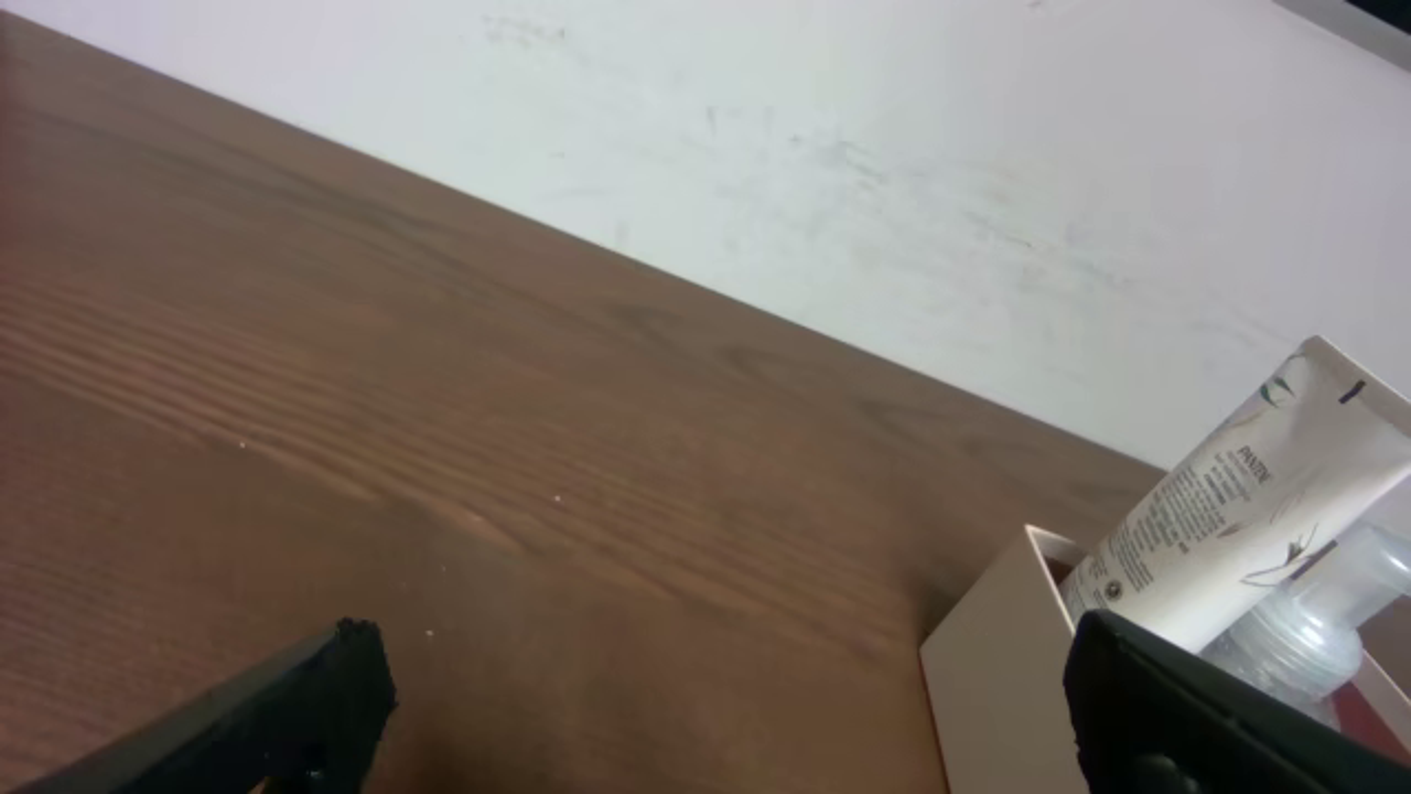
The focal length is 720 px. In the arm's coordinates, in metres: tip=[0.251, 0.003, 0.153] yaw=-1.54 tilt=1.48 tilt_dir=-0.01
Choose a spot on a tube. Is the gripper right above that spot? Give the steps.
Tube: pixel (1246, 512)
Spot straight below the gripper: below the image
Gap right in the image ≈ 0.191 m
Gap up in the image ≈ 0.113 m
Image right, in the arm's axes = (cos(yaw), sin(yaw)) = (cos(-1.54), sin(-1.54)) = (0.031, -1.000)
Image up, in the arm's axes = (-sin(yaw), cos(yaw)) = (1.000, 0.031)
Move = gap right * image right + gap up * image up = 0.191 * (0.031, -1.000) + 0.113 * (1.000, 0.031) = (0.119, -0.187) m
Target = tip + move = (0.251, 0.003) + (0.119, -0.187) = (0.370, -0.184) m
Length of the move = sqrt(0.119^2 + (-0.187)^2) = 0.222 m
Lined up (within 0.02 m)? 0.222 >= 0.02, so no
